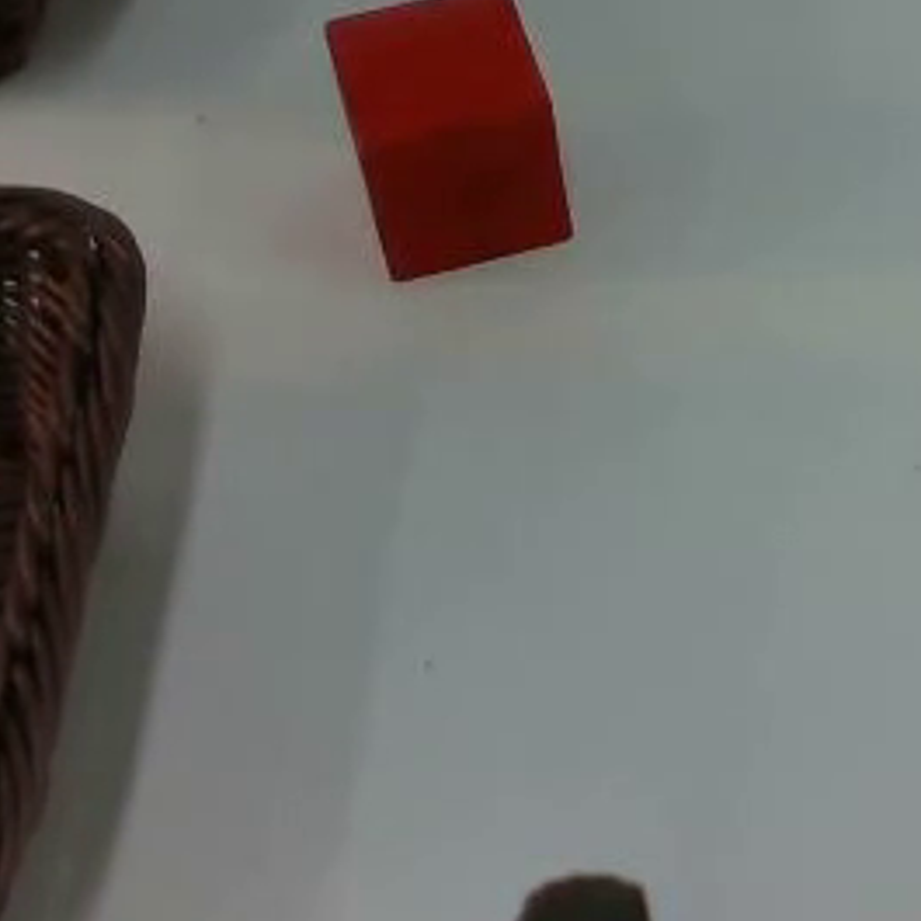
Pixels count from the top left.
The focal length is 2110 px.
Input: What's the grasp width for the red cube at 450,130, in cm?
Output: The red cube at 450,130 measures 5 cm across.
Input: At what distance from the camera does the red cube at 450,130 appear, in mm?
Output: Measured from the camera, the red cube at 450,130 is 514 mm away.
